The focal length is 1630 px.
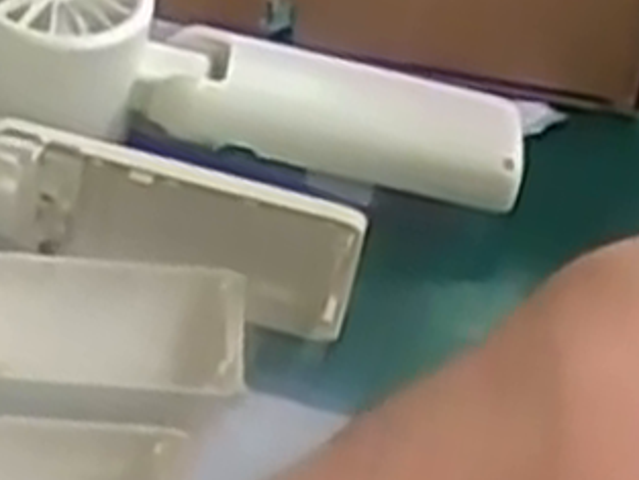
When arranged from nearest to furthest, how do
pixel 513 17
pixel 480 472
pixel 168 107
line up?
1. pixel 480 472
2. pixel 168 107
3. pixel 513 17

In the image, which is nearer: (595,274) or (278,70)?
(595,274)

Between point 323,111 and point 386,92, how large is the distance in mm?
22

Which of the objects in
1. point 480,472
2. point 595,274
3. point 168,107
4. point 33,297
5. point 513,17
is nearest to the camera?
point 480,472

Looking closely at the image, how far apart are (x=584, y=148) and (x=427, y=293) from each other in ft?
0.26

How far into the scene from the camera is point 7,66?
435 mm

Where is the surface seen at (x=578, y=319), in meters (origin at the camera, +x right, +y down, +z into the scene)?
(0.044, 0.014, 0.285)

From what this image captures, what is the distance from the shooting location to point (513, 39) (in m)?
0.51

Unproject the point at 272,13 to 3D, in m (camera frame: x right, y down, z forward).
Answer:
(-0.014, -0.068, 0.488)

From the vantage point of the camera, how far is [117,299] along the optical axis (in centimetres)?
41.0

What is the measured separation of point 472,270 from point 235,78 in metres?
0.09

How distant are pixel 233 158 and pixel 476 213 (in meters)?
0.07

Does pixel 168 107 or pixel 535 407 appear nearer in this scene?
pixel 535 407

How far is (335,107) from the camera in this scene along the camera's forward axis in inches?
18.36

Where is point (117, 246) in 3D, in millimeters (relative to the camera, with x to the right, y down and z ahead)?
(-54, 2, 430)

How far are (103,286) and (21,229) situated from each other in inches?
1.24

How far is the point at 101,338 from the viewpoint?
41.3 cm

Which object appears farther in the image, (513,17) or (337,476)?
(513,17)

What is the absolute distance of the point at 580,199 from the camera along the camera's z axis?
0.49 m

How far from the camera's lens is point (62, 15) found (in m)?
0.44

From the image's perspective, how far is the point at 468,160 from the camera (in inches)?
18.17

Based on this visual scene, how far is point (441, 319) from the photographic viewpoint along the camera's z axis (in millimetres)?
466

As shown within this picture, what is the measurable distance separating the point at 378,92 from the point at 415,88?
0.01 m
